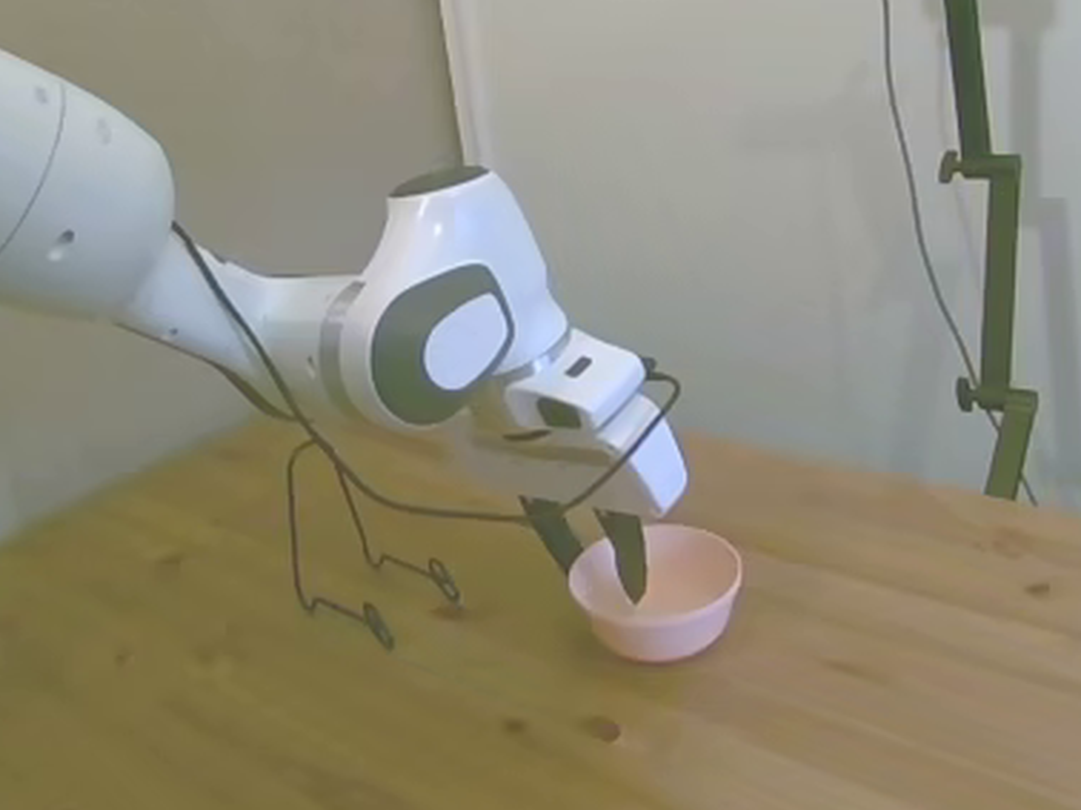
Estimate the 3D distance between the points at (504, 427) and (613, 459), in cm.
7.6
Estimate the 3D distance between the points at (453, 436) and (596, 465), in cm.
13.8
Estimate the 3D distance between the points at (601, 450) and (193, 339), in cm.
27.1
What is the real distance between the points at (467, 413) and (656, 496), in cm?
16.2
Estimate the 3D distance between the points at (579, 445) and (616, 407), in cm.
5.4
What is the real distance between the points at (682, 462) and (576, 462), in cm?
7.2
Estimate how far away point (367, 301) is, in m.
0.661
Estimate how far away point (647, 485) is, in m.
0.726
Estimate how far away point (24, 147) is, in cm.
47.8
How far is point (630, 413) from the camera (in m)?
0.732
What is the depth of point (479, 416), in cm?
76.6
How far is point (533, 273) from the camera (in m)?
0.733
